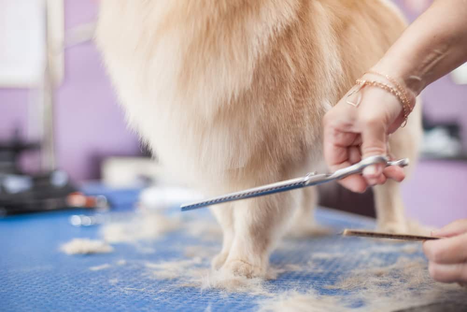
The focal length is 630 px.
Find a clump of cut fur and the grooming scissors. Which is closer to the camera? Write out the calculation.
Clump of cut fur: at (86, 247), depth ≈ 78.4 cm
Grooming scissors: at (298, 182), depth ≈ 56.9 cm
Depths: 56.9 < 78.4
Closer: grooming scissors
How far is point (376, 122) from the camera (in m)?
0.528
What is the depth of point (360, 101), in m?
0.547
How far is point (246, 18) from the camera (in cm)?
62.6
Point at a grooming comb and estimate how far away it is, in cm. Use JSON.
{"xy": [387, 235], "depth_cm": 56.4}
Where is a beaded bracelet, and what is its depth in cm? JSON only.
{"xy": [387, 88], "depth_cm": 54.2}
